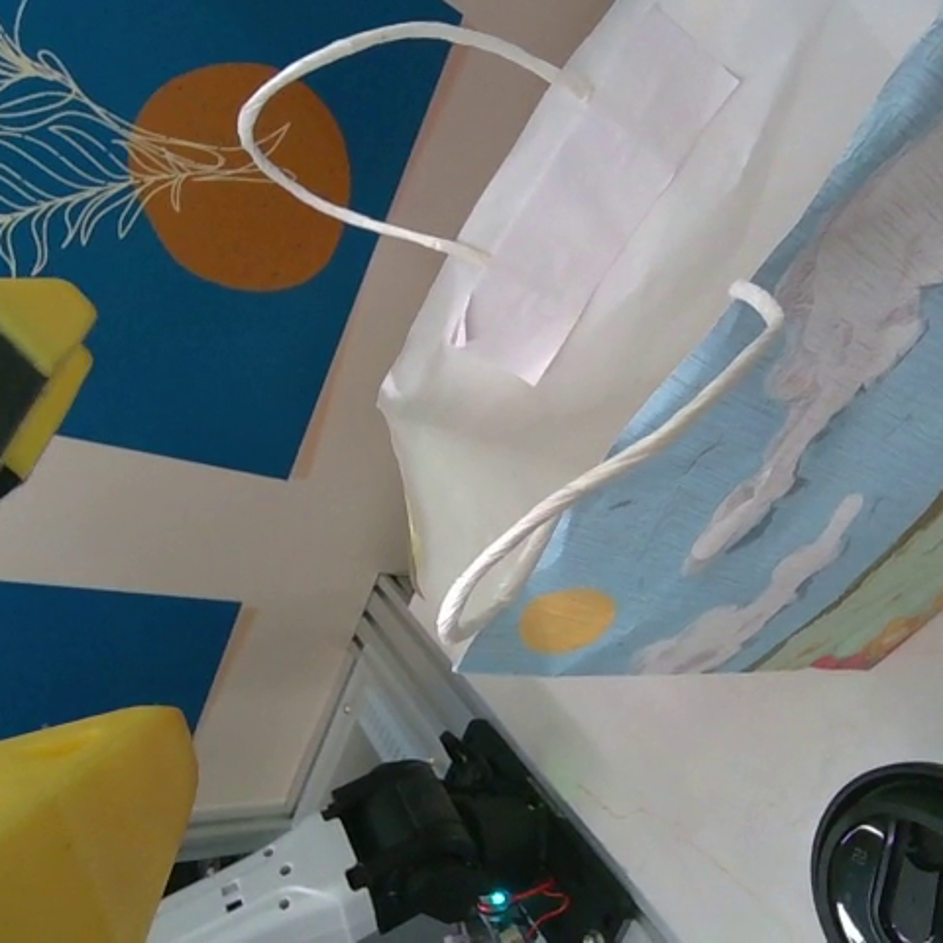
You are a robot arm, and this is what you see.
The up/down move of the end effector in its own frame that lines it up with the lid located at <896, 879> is 7 inches down.
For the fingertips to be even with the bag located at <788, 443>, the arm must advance 5 inches.
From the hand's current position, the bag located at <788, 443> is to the right.
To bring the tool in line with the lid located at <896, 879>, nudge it right.
